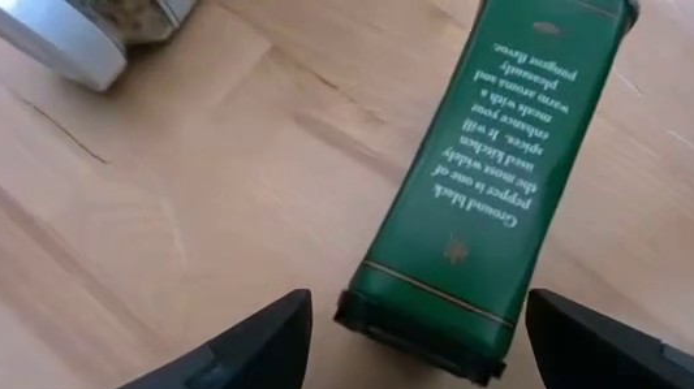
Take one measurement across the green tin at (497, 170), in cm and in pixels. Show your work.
Physical size ~ 2.6 cm
Edge pixels: (422, 142), (562, 195)
Size in pixels = sqrt((562 - 422)**2 + (195 - 142)**2) = 150 px
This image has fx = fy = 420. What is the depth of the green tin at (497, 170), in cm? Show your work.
Depth = focal length * physical size / size in pixels = 420 * 2.6 / 150 = 7.3 cm
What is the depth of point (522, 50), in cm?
8.0
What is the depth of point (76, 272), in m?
0.129
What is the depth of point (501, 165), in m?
0.075
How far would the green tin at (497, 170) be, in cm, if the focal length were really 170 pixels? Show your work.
Depth = focal length * physical size / size in pixels = 170 * 2.6 / 150 = 2.9 cm
